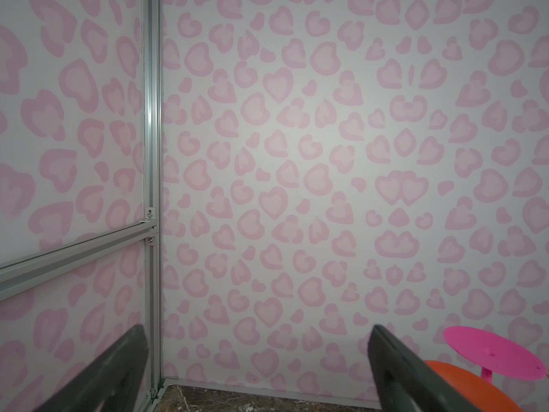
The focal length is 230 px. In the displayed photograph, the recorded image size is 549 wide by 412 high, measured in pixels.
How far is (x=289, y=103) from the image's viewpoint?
1.838 ft

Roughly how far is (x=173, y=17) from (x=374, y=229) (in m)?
0.679

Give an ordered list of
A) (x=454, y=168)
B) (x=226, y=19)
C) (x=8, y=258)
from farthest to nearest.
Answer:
(x=454, y=168)
(x=226, y=19)
(x=8, y=258)

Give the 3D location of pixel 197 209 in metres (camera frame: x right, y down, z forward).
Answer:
(-0.199, 0.008, 0.574)

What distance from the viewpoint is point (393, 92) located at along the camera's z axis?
0.562 m

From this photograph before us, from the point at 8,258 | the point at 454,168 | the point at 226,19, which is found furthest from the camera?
the point at 454,168

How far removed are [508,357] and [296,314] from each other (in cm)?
40.3

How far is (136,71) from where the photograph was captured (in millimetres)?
490

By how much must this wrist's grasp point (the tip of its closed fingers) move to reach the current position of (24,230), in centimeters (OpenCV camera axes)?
(-32.1, -2.1, 18.2)

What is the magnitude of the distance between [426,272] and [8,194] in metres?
0.787

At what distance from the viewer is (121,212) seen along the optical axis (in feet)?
1.510

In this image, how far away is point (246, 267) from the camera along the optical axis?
1.930 ft

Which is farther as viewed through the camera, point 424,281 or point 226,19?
point 424,281

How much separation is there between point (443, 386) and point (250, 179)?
528 millimetres

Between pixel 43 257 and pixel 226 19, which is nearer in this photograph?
pixel 43 257

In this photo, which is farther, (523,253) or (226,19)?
(523,253)

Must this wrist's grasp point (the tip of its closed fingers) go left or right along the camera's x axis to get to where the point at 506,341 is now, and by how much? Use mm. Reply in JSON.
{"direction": "right", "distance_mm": 265}

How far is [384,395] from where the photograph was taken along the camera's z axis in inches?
3.41

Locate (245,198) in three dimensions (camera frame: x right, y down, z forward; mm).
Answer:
(-76, -17, 575)

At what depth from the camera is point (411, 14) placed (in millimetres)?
547

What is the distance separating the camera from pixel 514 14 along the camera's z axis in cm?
54.6

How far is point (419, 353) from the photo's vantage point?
605 millimetres

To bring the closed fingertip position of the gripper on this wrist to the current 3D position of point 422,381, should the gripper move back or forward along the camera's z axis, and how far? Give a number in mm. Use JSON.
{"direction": "back", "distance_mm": 25}

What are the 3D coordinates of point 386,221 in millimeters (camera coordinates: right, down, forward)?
(269, 35, 584)

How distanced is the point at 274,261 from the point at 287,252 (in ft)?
0.126

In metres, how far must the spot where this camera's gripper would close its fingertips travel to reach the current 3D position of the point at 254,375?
0.638

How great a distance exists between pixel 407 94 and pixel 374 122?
91 mm
